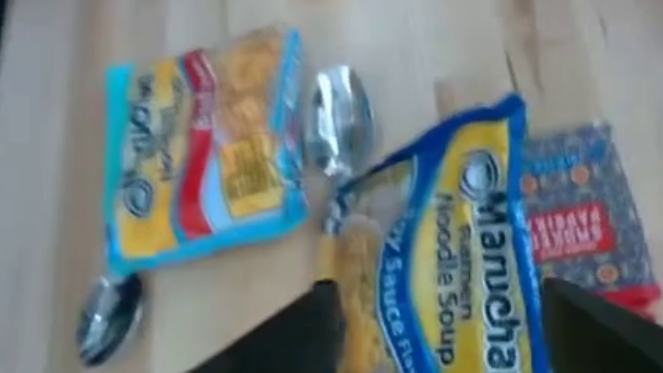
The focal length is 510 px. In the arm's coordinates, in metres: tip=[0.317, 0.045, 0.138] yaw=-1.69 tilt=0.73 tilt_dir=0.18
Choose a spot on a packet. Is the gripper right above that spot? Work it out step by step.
Packet: pixel (202, 195)
Spot straight below the gripper: (492, 345)
Offset right in the picture ≈ -0.145 m
Offset up in the picture ≈ 0.080 m
Picture right, in the arm's axes = (cos(yaw), sin(yaw)) = (cos(-1.69), sin(-1.69)) = (-0.119, -0.993)
Picture up, in the arm's axes = (-sin(yaw), cos(yaw)) = (0.993, -0.119)
Move = offset right × picture right + offset up × picture up = -0.145 × (-0.119, -0.993) + 0.080 × (0.993, -0.119) = (0.097, 0.134) m
Goal = tip + move = (0.317, 0.045) + (0.097, 0.134) = (0.414, 0.179) m
Length of the move = √(0.097² + 0.134²) = 0.165 m
Lined up (within 0.02 m)? 0.165 ≥ 0.02, so no
